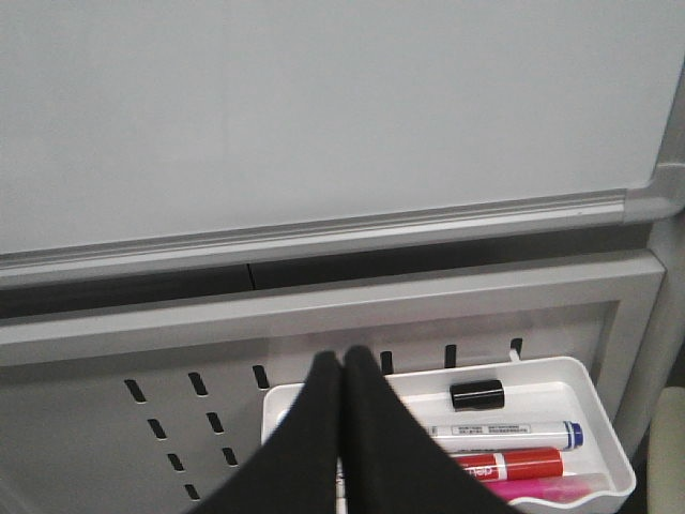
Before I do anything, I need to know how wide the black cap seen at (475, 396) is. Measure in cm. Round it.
2 cm
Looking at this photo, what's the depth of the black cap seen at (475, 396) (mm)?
323 mm
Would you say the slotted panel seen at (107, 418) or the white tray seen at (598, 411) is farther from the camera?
the slotted panel
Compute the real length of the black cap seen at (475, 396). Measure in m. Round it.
0.03 m
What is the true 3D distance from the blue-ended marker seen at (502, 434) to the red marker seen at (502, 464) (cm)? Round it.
2 cm
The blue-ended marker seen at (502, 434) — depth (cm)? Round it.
30 cm
